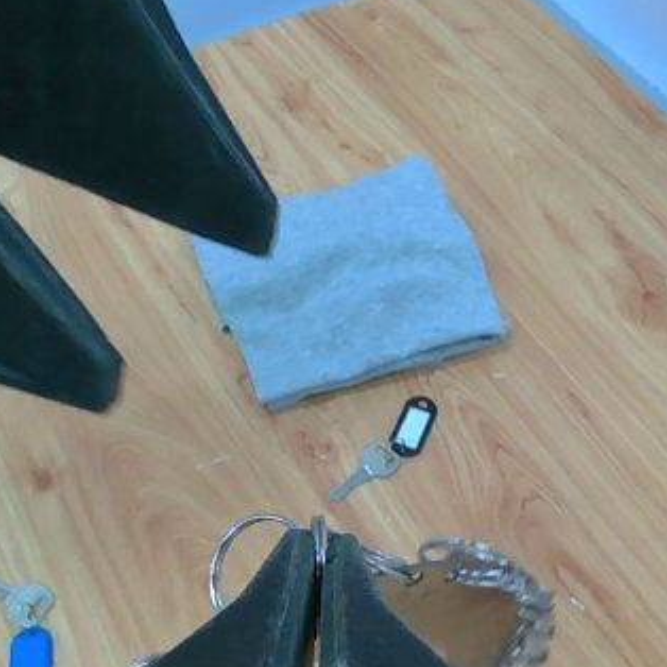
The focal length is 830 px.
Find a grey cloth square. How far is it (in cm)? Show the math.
Location: (370, 289)
Endpoints: (223, 324), (474, 244)
Size in the image = √((474 − 223)² + (324 − 244)²) = 263 px
Actual size ≈ 18.5 cm
Depth = focal length × actual size ÷ size in the image = 830 × 18.5 ÷ 263 = 58.4 cm
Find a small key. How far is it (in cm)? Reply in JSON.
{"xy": [379, 462], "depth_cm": 52.5}
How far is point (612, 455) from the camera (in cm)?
53.6
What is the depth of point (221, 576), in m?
0.48
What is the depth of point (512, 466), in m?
0.53
